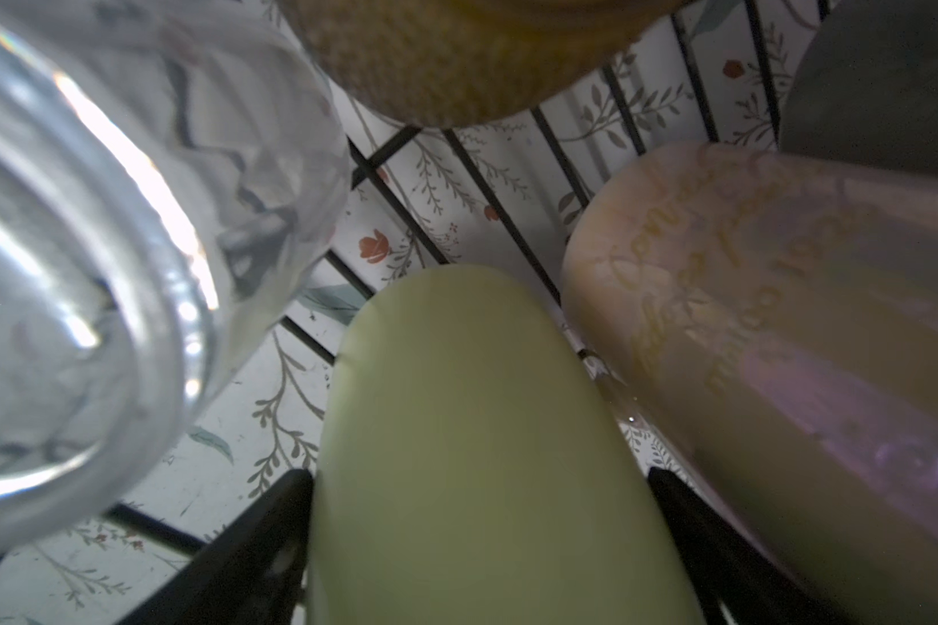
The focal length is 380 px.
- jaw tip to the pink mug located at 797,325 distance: 75mm.
